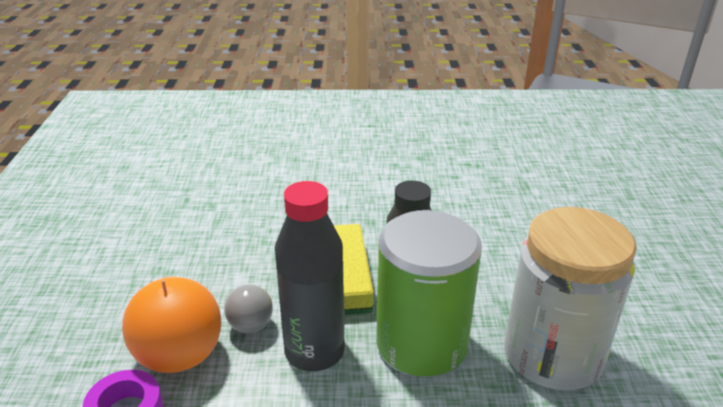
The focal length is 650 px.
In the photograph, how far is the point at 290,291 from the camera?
459 mm

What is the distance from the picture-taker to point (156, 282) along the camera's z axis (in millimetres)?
489

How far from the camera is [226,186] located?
2.348 feet

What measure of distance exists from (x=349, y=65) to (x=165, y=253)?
1949 mm

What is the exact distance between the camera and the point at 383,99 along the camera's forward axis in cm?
89.8

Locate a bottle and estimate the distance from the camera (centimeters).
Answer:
[310,279], 44.8 centimeters

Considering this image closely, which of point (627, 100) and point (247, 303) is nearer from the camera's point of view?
point (247, 303)

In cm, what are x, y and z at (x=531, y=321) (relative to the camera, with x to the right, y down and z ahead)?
(12.1, 8.4, 46.2)

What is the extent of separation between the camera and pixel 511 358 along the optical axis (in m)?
0.498

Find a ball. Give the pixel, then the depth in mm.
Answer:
(248, 308), 511 mm

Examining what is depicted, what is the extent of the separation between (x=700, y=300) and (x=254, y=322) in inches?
15.19

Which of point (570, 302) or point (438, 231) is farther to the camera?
point (438, 231)

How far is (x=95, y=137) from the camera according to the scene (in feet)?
2.647

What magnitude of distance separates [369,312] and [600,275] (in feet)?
0.671

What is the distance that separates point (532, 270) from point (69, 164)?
56.0 cm

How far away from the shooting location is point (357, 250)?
0.585 metres

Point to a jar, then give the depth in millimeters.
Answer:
(569, 296), 430 millimeters

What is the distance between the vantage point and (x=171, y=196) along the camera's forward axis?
70.0cm

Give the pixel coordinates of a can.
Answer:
(426, 291)

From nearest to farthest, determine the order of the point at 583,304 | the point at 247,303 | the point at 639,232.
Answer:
1. the point at 583,304
2. the point at 247,303
3. the point at 639,232

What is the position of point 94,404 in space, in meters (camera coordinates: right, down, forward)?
(-0.187, 0.141, 0.452)
